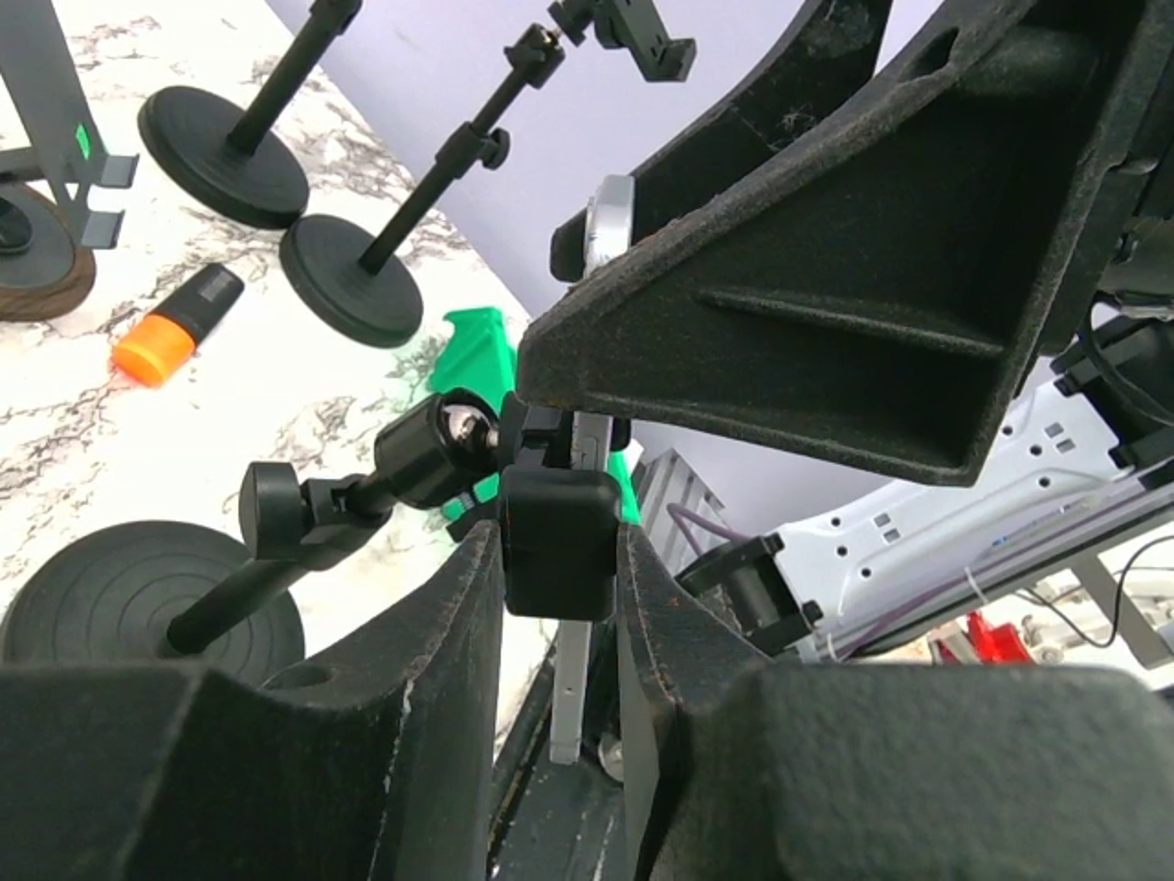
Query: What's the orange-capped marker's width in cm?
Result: 2.7 centimetres
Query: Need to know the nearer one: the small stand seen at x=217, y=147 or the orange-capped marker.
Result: the orange-capped marker
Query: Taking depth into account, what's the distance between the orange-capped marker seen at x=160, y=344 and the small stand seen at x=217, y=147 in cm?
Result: 19.2 centimetres
